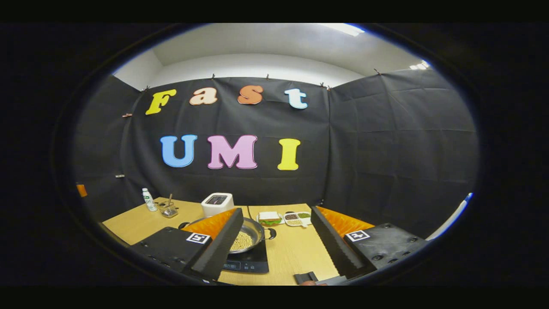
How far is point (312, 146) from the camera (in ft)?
3.40

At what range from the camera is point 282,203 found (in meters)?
1.02

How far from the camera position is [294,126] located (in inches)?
39.37

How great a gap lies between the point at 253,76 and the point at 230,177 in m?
1.09

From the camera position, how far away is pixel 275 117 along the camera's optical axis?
3.186 ft

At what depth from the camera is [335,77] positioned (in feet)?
3.46

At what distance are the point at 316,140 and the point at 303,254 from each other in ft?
3.12

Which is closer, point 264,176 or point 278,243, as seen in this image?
point 278,243

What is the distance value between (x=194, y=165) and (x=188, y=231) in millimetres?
1007

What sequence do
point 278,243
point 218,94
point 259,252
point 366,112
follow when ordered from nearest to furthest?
1. point 259,252
2. point 278,243
3. point 366,112
4. point 218,94

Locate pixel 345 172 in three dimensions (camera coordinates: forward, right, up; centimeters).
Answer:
(91.8, 56.6, -6.7)

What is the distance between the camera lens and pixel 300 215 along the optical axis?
2.239 ft

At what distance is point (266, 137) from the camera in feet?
3.18

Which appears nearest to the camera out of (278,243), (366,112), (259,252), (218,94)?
(259,252)

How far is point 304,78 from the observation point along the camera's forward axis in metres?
1.01

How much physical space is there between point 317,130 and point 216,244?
1.12 m

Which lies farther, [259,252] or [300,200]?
[300,200]

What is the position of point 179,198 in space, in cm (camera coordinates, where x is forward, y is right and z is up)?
(87.3, -85.0, -34.2)

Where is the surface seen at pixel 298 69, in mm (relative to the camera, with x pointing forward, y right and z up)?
(997, 257, 1180)

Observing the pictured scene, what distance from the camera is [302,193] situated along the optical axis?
1.04m

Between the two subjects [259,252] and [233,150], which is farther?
[233,150]

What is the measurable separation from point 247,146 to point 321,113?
0.73m

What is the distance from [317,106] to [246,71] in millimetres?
843
